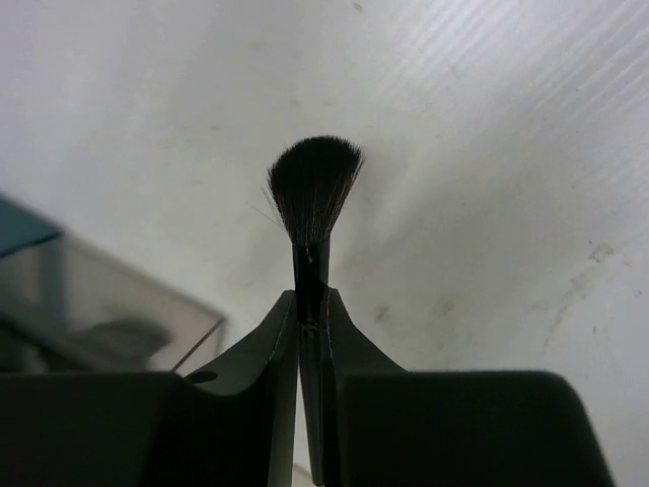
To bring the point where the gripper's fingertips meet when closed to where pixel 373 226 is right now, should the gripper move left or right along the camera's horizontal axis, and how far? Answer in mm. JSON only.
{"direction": "right", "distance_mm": 27}

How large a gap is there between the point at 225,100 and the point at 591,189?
15.9 cm

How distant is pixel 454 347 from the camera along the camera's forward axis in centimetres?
19.5

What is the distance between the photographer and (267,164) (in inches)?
7.62

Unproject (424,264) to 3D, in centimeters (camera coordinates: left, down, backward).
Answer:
(-4.5, 0.8, -18.5)

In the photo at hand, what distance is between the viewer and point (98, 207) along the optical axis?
247 millimetres

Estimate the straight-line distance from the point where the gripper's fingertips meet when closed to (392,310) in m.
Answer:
0.065

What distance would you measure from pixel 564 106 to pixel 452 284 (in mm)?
84

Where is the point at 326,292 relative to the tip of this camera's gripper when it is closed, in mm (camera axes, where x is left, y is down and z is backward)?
(-5, -4, 15)

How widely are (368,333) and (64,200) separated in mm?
210

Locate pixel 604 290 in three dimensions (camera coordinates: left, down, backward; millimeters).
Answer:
(-113, 18, -161)

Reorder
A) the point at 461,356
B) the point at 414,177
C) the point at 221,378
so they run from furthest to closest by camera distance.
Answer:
the point at 461,356, the point at 414,177, the point at 221,378

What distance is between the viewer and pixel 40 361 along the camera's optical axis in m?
0.334

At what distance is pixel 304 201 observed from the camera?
0.133m

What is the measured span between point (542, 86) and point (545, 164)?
0.028m

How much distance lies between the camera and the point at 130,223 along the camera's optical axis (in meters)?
0.242

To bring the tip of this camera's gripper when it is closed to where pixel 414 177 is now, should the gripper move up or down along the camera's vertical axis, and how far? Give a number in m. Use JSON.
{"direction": "up", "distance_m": 0.049}

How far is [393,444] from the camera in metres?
0.030

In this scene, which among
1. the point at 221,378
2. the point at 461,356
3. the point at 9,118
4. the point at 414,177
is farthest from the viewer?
the point at 9,118

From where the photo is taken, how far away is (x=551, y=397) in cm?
3.3

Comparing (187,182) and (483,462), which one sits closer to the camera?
(483,462)

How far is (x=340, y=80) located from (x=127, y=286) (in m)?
0.196

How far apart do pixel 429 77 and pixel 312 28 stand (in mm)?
52

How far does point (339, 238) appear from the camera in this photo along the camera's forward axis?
195 millimetres

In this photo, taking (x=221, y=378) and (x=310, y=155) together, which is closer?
(x=221, y=378)

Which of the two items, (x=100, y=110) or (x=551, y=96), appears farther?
(x=100, y=110)

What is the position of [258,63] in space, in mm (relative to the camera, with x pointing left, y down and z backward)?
(30, -81, -176)
